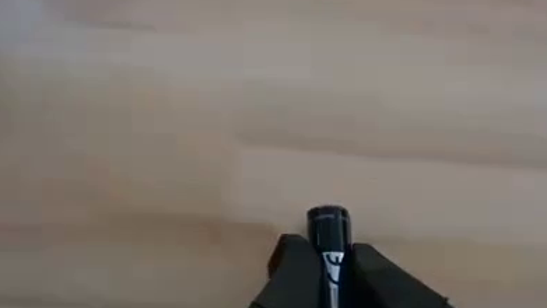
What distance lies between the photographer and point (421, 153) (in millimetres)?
116

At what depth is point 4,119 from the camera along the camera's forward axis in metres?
0.112

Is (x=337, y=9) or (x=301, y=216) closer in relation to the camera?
(x=301, y=216)

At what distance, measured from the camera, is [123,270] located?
3.79 inches

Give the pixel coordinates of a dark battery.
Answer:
(328, 280)

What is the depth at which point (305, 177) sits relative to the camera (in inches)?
4.34

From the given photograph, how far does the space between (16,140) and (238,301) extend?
0.214ft

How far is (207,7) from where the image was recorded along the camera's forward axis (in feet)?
0.447

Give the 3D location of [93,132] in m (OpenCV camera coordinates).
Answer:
(-0.044, -0.005, 0.112)

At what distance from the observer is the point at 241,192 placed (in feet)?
0.351

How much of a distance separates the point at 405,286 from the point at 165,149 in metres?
0.064

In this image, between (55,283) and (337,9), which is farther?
(337,9)

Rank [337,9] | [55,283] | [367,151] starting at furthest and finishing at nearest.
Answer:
[337,9] → [367,151] → [55,283]

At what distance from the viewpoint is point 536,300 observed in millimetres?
99

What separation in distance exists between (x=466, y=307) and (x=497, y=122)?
0.054 m

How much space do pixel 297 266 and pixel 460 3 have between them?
0.105 meters

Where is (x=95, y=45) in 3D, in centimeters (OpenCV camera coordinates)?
(-4.8, -2.9, 12.6)

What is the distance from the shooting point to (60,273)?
0.312 ft
